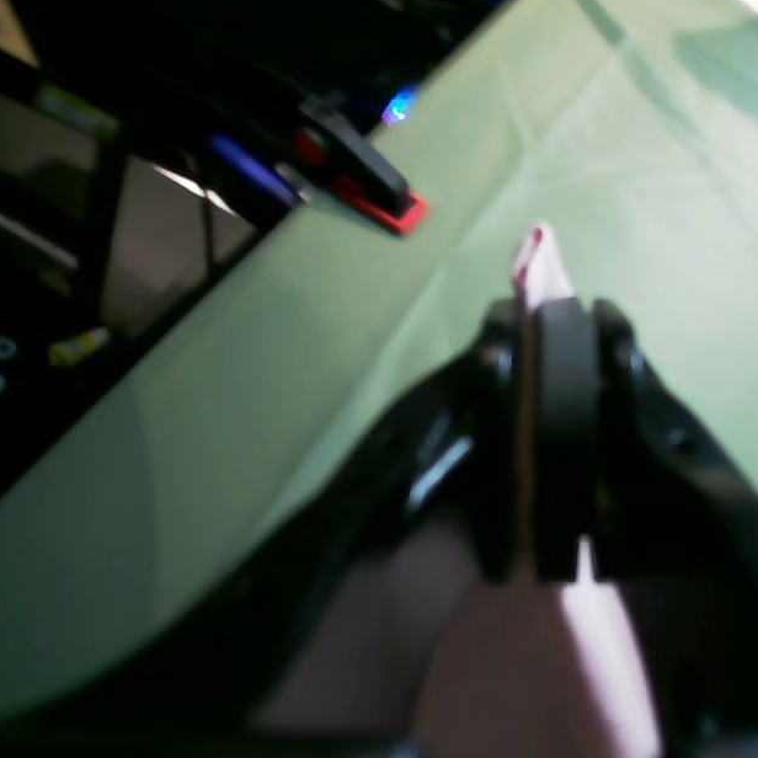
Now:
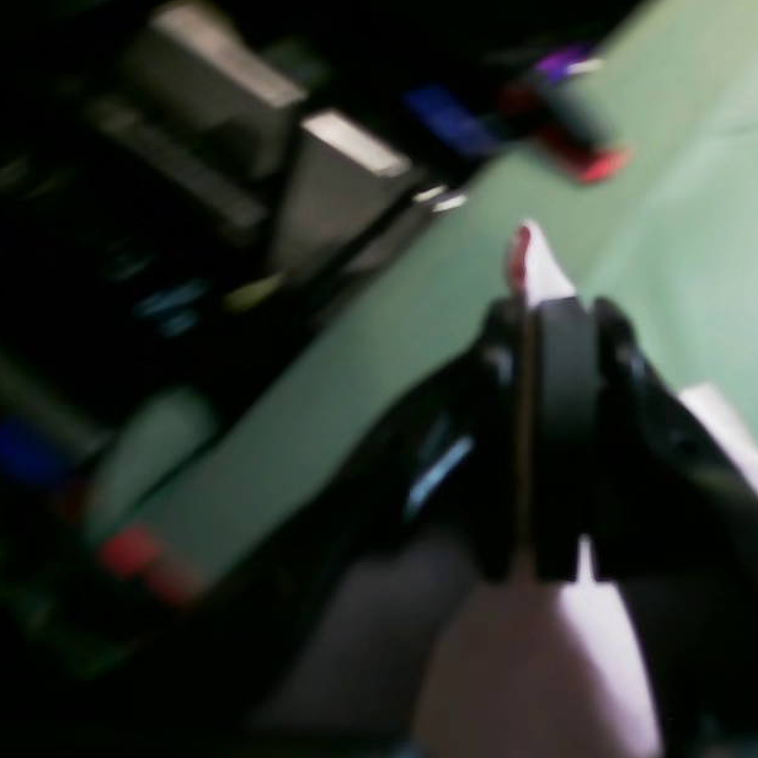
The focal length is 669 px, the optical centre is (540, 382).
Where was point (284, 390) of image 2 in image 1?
[37, 479]
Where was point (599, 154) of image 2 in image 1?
[409, 201]
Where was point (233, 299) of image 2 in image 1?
[60, 352]
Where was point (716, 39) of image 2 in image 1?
[529, 85]
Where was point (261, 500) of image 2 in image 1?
[2, 610]
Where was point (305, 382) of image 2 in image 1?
[63, 467]
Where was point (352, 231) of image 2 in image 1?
[190, 278]
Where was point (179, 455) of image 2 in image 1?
out of view
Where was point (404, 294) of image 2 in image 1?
[185, 361]
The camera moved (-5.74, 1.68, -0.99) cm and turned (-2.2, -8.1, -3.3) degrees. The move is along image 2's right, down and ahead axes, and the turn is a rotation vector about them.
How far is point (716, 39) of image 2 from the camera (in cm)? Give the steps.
Match in image 1: (529, 85)
Lens distortion: small
Without the rotation = (529, 85) rotated by (2.2, 8.1, 3.3) degrees = (643, 53)
Disparity in x = 643 − 716 = -73 px
Pixels from centre = 643 − 540 = 103 px
Depth = (focal length × move right − pixels from centre × move ahead) / disparity = (669 × (-5.74) − 103 × (-0.99)) / (-73) = (-3840.06 − (-101.97)) / (-73) = -3738.09 / (-73) = 51.2 cm
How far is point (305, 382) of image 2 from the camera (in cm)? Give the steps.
Match in image 1: (63, 467)
Lens distortion: small
Without the rotation = (63, 467) rotated by (2.2, 8.1, 3.3) degrees = (192, 412)
Disparity in x = 192 − 305 = -113 px
Pixels from centre = 192 − 540 = -348 px
Depth = (focal length × move right − pixels from centre × move ahead) / disparity = (669 × (-5.74) − (-348) × (-0.99)) / (-113) = (-3840.06 − 344.52) / (-113) = -4184.58 / (-113) = 37.0 cm
